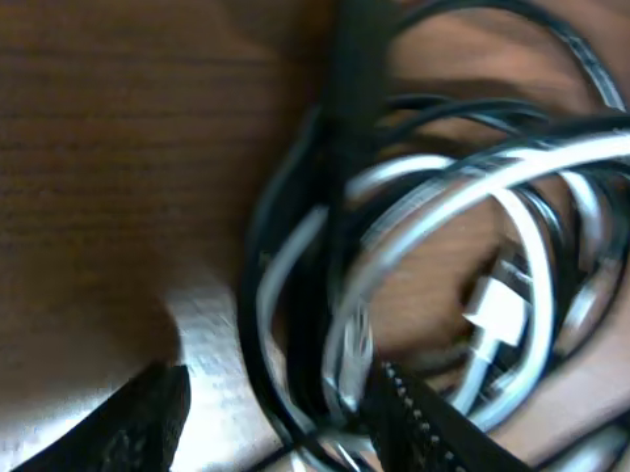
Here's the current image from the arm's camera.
Prompt: What's the distance from my viewpoint to the point at 511,121? No need to be exact.
Response: 119mm

Prompt: what depth is the point at 453,439 at
No need to be exact.
Response: 65mm

Prompt: Report the depth value at the point at 475,315. No need to be exact.
Response: 130mm

Prompt: What's the distance from my viewpoint to the point at 406,193? No need to be exact.
Response: 105mm

Prompt: The point at 378,446 from the point at 61,258, distance? No need to be exact.
Response: 81mm

